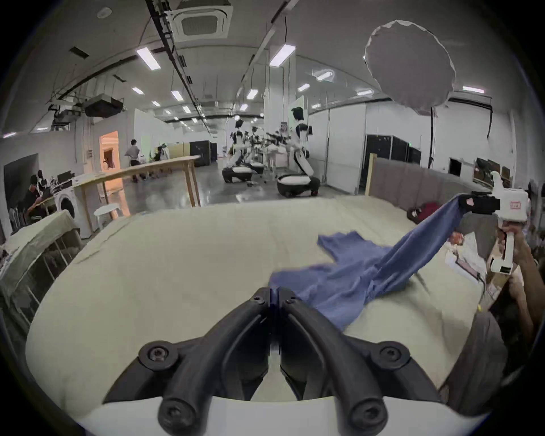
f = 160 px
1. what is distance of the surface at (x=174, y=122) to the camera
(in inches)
About 223.9 in from the camera.
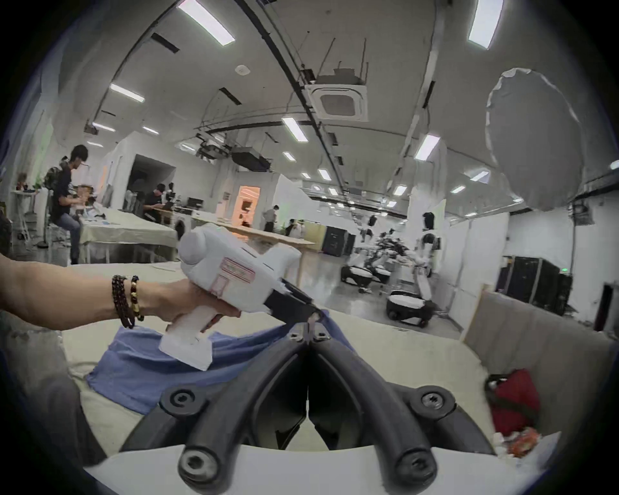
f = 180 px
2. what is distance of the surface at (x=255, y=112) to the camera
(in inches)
About 217.0 in from the camera.
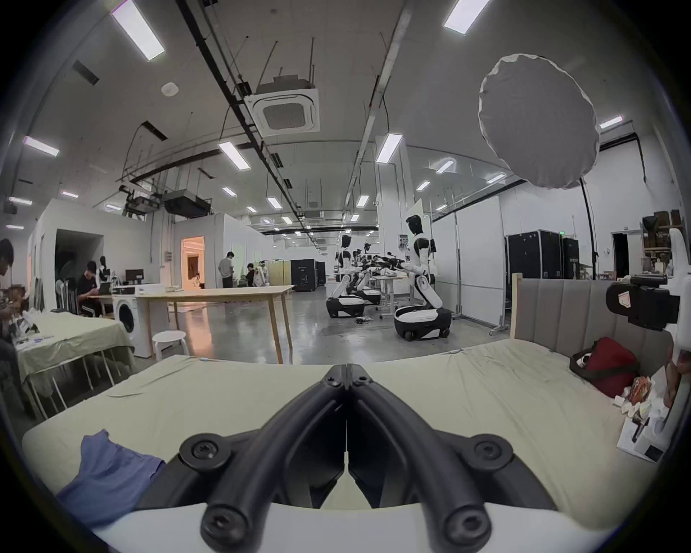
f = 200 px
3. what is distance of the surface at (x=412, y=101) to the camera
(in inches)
About 146.0 in from the camera.
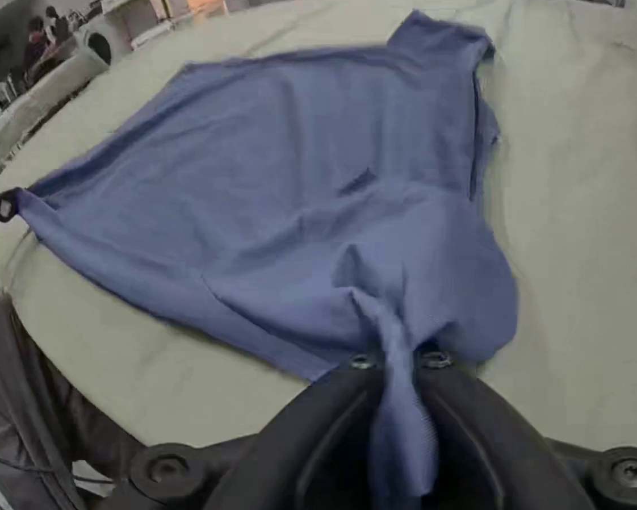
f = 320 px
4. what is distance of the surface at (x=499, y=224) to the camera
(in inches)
About 7.9 in from the camera.
